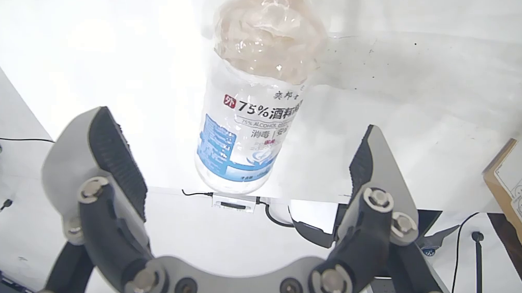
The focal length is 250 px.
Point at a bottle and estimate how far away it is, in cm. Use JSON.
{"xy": [269, 34], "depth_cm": 12.5}
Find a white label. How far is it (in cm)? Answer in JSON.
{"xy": [249, 112], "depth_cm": 14.1}
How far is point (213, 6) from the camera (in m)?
0.165
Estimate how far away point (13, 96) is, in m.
1.146
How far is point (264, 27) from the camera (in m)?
0.125
